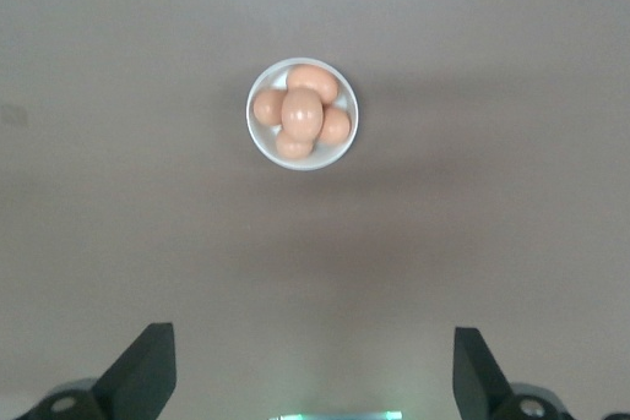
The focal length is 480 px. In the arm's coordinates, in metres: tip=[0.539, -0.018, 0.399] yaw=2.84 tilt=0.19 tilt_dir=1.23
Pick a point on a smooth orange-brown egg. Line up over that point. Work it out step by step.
Smooth orange-brown egg: pixel (300, 112)
Where the gripper would land: (338, 121)
Offset right in the picture ≈ -0.038 m
Offset up in the picture ≈ 0.013 m
Picture right, in the arm's axes = (cos(yaw), sin(yaw)) = (cos(2.84), sin(2.84)) = (-0.955, 0.297)
Picture up, in the arm's axes = (-sin(yaw), cos(yaw)) = (-0.297, -0.955)
Move = offset right · picture right + offset up · picture up = -0.038 · (-0.955, 0.297) + 0.013 · (-0.297, -0.955) = (0.032, -0.024) m
New position = tip + move = (0.539, -0.018) + (0.032, -0.024) = (0.571, -0.042) m
Length of the move = √(0.032² + (-0.024)²) = 0.040 m
Lined up before the move (within 0.02 m)? 0.040 ≥ 0.02, so no
